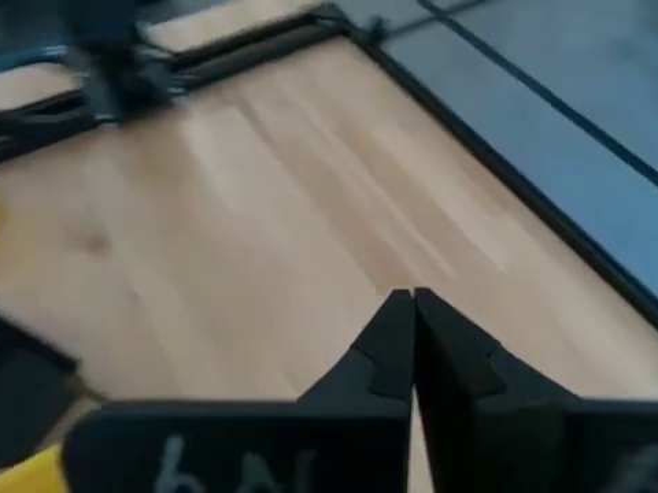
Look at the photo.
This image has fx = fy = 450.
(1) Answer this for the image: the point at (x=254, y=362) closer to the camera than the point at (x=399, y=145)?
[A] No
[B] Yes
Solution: B
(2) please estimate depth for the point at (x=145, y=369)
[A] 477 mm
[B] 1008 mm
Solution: A
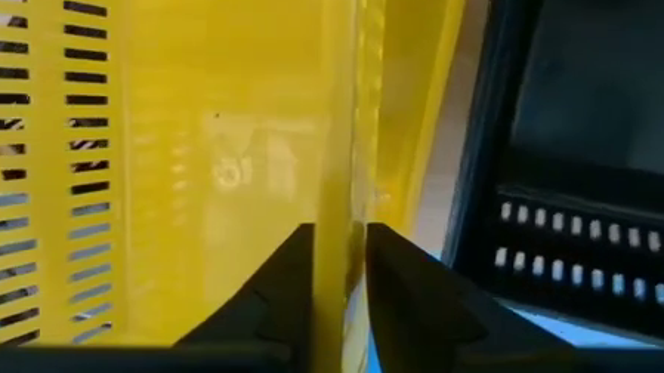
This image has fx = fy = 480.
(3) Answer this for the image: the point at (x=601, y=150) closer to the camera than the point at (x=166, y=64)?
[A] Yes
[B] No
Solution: B
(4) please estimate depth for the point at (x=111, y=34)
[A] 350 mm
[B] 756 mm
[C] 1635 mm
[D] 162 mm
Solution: D
